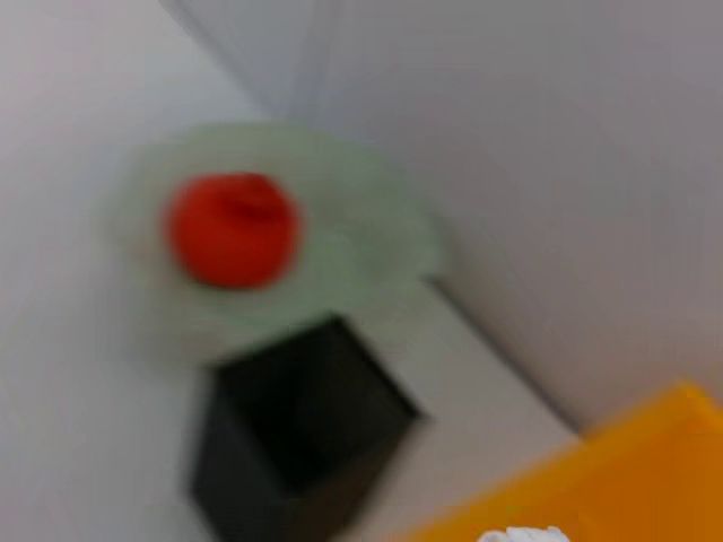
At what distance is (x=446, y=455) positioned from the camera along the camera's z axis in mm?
414

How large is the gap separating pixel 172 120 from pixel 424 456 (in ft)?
1.14

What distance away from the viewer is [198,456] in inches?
12.83

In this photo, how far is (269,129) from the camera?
505mm

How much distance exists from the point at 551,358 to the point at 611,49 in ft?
0.64

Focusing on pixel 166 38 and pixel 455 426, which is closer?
pixel 455 426

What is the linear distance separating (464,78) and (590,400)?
216 millimetres

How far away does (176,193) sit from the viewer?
0.45m

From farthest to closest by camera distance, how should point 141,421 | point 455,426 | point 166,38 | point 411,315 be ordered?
point 166,38 → point 411,315 → point 455,426 → point 141,421

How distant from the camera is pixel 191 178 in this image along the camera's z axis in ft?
1.55

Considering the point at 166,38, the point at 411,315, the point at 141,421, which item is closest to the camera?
the point at 141,421

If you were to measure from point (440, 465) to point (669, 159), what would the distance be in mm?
212

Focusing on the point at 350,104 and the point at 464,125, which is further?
the point at 350,104

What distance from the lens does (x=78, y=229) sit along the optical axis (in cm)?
46.6

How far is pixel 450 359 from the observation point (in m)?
0.47

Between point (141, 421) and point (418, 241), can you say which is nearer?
point (141, 421)

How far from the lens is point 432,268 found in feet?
1.46

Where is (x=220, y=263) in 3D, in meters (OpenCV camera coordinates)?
(-0.094, -0.006, 0.432)

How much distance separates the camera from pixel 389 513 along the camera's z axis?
1.248ft

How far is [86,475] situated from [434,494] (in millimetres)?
188

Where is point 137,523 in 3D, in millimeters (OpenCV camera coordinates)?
(-116, 125, 345)

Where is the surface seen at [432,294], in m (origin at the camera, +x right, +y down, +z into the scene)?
(0.047, 0.016, 0.502)

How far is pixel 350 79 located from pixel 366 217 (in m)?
0.10
